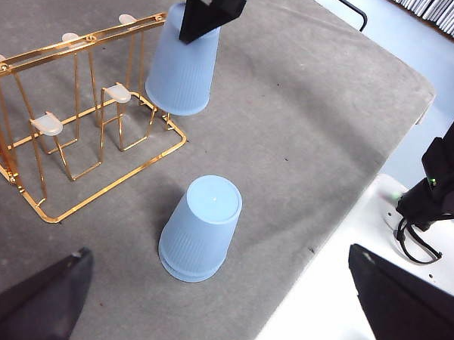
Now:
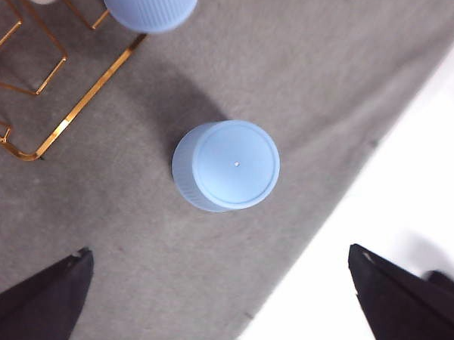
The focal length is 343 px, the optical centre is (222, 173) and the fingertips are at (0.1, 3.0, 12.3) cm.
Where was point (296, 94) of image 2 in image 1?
[254, 208]
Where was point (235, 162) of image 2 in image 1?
[212, 198]
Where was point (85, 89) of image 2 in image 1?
[107, 183]
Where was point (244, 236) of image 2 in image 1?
[210, 308]
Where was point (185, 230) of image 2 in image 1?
[160, 296]
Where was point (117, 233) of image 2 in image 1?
[102, 289]
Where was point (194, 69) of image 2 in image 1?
[185, 182]
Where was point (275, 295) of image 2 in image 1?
out of view
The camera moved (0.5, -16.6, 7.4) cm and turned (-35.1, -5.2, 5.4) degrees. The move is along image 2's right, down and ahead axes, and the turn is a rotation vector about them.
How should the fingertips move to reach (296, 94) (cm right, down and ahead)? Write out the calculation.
Same point in image 1: (254, 208)
Lens distortion: small
Without the rotation = (254, 208) rotated by (35.1, 5.2, -5.4) degrees = (286, -26)
Disparity in y = -26 - 94 = -120 px
Pixels from centre = -26 - 173 = -199 px
Depth = (focal length * move down - pixels from centre * move ahead) / disparity = (343 * (-16.6) - (-199) * 7.4) / (-120) = (-5693.8 - (-1472.6)) / (-120) = -4221.2 / (-120) = 35.2 cm
Right of the camera = (x - centre x) * depth / focal length = (296 - 222) * 35.2 / 343 = 7.6 cm
Down from the camera = (y - centre y) * depth / focal length = (94 - 173) * 35.2 / 343 = -8.1 cm
Offset = (right, down, depth) - fingertips = (7.6, -8.1, 35.2) - (0.1, 3.0, 12.3) = (7.5, -11.1, 22.9) cm
Between the fingers? no
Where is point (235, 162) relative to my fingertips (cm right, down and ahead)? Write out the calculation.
Same point in image 1: (212, 198)
Lens distortion: small
Without the rotation = (212, 198) rotated by (35.1, 5.2, -5.4) degrees = (237, -33)
Disparity in y = -33 - 162 = -195 px
Pixels from centre = -33 - 173 = -206 px
Depth = (focal length * move down - pixels from centre * move ahead) / disparity = (343 * (-16.6) - (-206) * 7.4) / (-195) = (-5693.8 - (-1524.4)) / (-195) = -4169.4 / (-195) = 21.4 cm
Right of the camera = (x - centre x) * depth / focal length = (235 - 222) * 21.4 / 343 = 0.8 cm
Down from the camera = (y - centre y) * depth / focal length = (162 - 173) * 21.4 / 343 = -0.7 cm
Offset = (right, down, depth) - fingertips = (0.8, -0.7, 21.4) - (0.1, 3.0, 12.3) = (0.7, -3.7, 9.1) cm
Between the fingers? no
